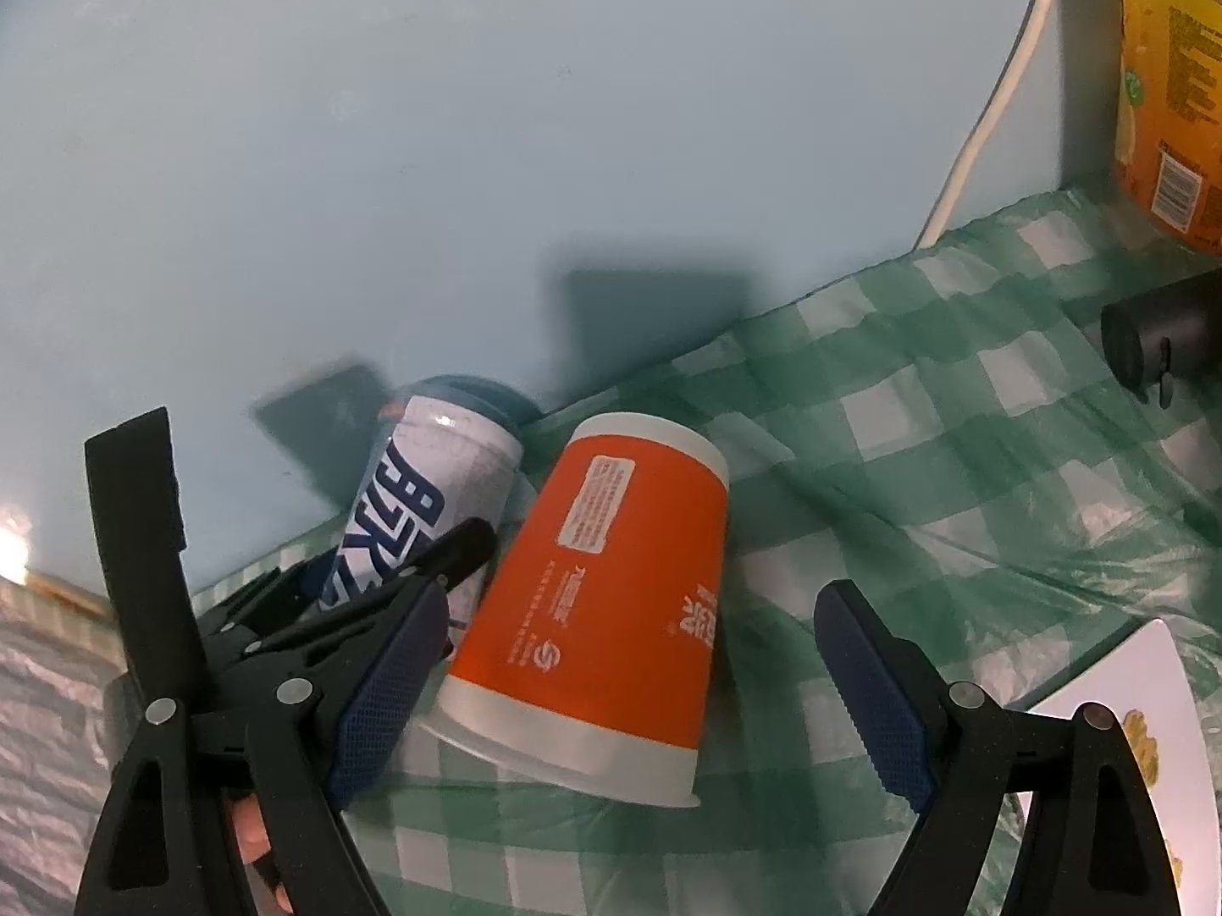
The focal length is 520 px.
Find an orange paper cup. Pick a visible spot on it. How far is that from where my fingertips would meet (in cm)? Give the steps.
Where the fingertips would meet: pixel (635, 593), depth ≈ 12.9 cm
Orange paper cup: pixel (577, 676), depth ≈ 11.5 cm
Ahead = object depth - fingertip depth = 11.5 - 12.9 = -1.4 cm
Right of the fingertips ≈ -1.4 cm
Down from the fingertips ≈ 1.7 cm
Total distance = sqrt(ahead^2 + right^2 + down^2) = sqrt((-1.4)^2 + (-1.4)^2 + 1.7^2) = 2.6 cm
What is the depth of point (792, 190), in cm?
18.1
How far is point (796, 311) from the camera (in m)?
0.219
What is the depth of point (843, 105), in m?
0.150
